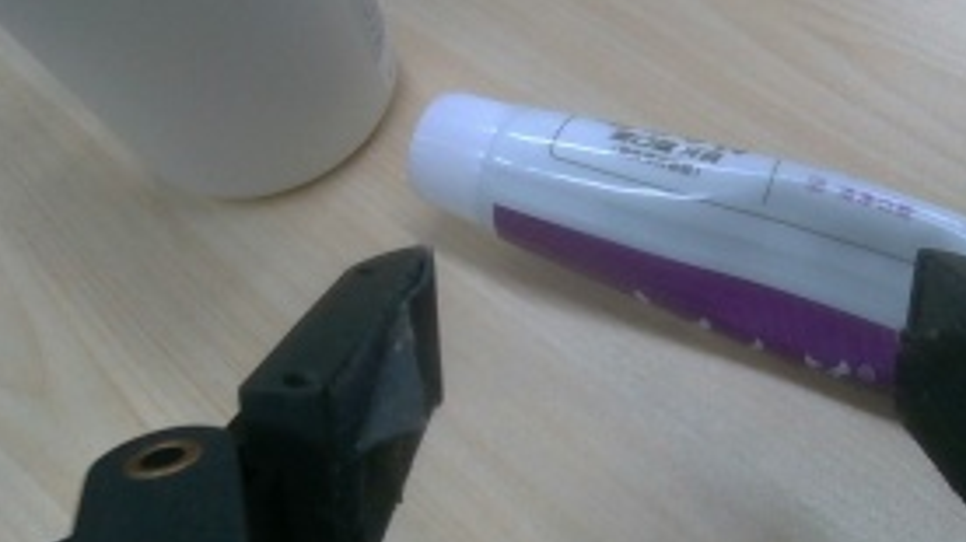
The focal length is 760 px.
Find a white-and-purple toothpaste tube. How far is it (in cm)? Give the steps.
Location: (747, 239)
Opposite edges: (848, 377), (909, 202)
Apparent size = sqrt((909 - 848)^2 + (377 - 202)^2) = 185 px
Physical size ≈ 3.6 cm
Depth = focal length * physical size / apparent size = 760 * 3.6 / 185 = 14.8 cm
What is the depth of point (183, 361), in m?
0.169
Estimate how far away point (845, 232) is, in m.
0.141
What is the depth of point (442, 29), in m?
0.217
